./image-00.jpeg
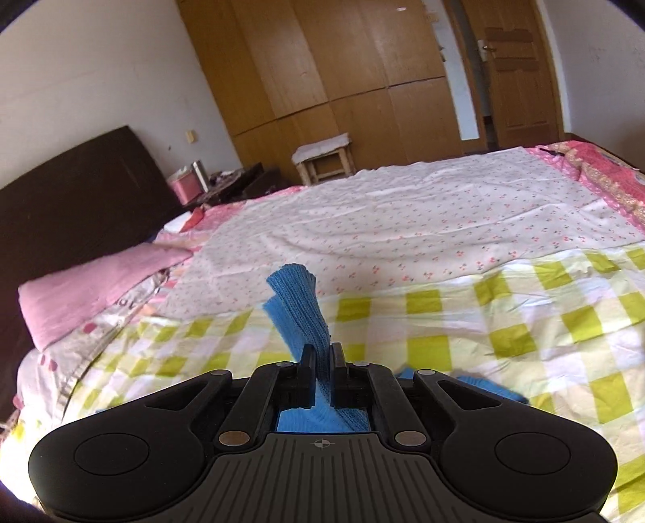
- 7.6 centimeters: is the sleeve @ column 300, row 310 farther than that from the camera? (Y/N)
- Y.
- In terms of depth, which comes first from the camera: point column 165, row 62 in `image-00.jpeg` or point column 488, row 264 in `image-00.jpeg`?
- Point column 488, row 264 in `image-00.jpeg`.
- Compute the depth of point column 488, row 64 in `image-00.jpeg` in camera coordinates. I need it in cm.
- 165.9 centimeters.
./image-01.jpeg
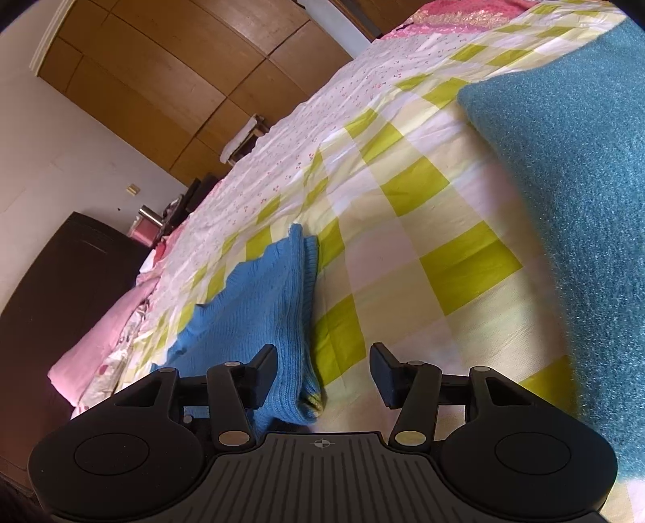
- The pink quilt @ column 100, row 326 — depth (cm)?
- 99.8 centimeters.
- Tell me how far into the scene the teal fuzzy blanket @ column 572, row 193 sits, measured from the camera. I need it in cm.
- 8.5 centimeters.
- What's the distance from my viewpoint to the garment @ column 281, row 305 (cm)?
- 23.9 centimeters.
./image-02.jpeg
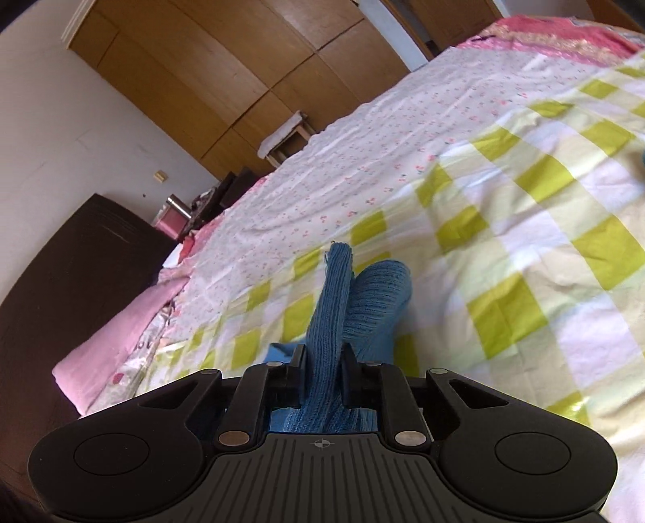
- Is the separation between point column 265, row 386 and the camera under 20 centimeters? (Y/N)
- Y.
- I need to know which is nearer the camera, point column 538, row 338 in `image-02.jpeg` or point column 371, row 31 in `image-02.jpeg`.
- Point column 538, row 338 in `image-02.jpeg`.
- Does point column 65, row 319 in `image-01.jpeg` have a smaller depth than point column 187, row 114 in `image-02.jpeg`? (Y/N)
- Y.
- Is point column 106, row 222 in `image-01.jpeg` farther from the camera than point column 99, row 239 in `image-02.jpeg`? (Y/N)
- Y.
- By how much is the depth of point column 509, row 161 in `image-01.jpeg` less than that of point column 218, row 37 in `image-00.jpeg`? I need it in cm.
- 149.4 centimeters.
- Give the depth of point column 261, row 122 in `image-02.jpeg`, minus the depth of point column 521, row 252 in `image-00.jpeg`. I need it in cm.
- 151.8 centimeters.
